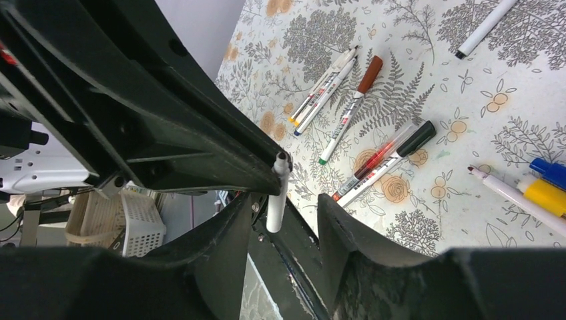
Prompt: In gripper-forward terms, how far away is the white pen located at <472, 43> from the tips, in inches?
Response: 6.2 inches

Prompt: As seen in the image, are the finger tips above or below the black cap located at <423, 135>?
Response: Below

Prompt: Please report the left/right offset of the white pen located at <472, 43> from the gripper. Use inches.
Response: Right: 6.4 inches

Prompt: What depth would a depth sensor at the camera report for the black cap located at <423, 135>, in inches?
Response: 10.6 inches

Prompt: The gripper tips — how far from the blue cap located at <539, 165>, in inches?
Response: 7.5 inches

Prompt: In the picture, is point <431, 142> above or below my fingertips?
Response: Above

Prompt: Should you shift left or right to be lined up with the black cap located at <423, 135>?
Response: Right

